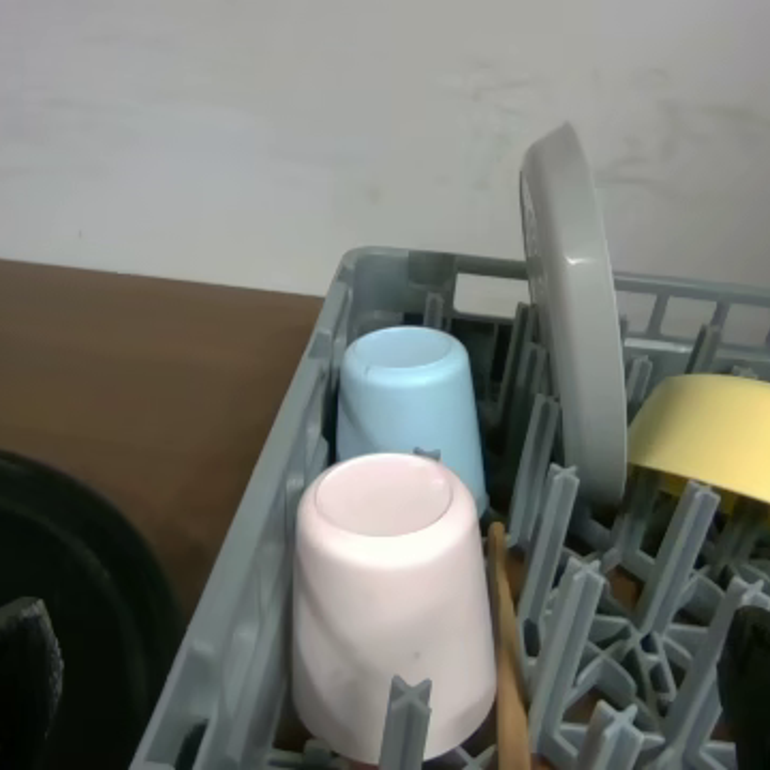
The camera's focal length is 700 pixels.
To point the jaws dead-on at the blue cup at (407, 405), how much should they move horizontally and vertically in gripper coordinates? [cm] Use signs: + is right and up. +0.8, -6.1
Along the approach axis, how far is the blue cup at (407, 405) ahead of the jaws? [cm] 19.5
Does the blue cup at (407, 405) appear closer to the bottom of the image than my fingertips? no
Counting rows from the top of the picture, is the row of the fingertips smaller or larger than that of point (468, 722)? smaller
